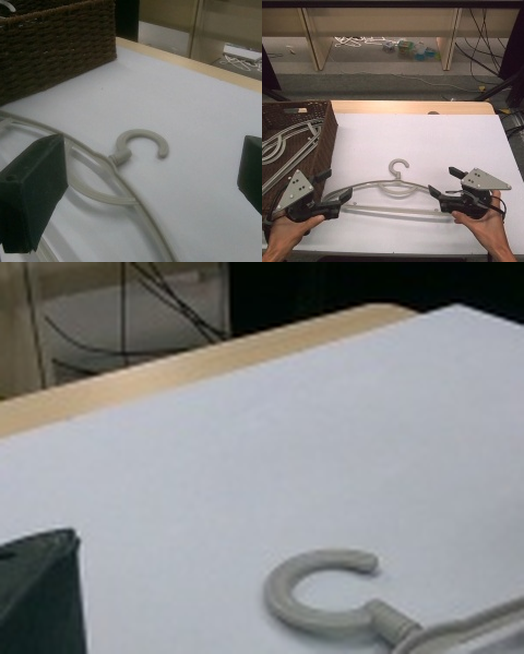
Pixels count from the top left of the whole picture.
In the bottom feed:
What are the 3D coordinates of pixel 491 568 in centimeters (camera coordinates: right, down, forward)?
(11.4, 5.5, 36.6)

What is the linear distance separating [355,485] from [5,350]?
5.412 feet

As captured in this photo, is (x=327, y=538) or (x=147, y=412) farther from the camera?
(x=147, y=412)

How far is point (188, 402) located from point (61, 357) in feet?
6.03

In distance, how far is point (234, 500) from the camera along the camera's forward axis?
16.53 inches

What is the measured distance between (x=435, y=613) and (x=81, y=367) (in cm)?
198.4

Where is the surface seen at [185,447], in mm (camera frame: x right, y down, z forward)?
(-47, -6, 472)

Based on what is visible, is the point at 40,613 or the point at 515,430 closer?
the point at 40,613

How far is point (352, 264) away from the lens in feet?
5.08

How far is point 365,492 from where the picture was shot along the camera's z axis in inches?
16.85

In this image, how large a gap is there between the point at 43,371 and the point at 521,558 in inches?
63.89

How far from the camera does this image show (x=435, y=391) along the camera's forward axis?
54.8 centimetres

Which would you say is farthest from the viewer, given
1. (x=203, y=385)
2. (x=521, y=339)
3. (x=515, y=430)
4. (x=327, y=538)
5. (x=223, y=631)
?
(x=521, y=339)

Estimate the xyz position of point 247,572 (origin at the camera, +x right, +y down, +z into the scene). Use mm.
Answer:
(-6, 56, 364)

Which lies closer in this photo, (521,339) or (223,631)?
(223,631)

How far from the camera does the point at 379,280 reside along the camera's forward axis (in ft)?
4.90

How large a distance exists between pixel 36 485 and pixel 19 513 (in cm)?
2.8

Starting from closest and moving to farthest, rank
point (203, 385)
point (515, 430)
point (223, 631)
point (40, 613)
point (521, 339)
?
1. point (40, 613)
2. point (223, 631)
3. point (515, 430)
4. point (203, 385)
5. point (521, 339)

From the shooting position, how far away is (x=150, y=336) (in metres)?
2.28

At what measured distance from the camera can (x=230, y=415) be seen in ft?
1.68

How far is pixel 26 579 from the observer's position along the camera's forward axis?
83 mm

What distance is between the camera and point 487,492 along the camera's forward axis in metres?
0.43

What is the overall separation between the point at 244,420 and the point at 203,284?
1.72m
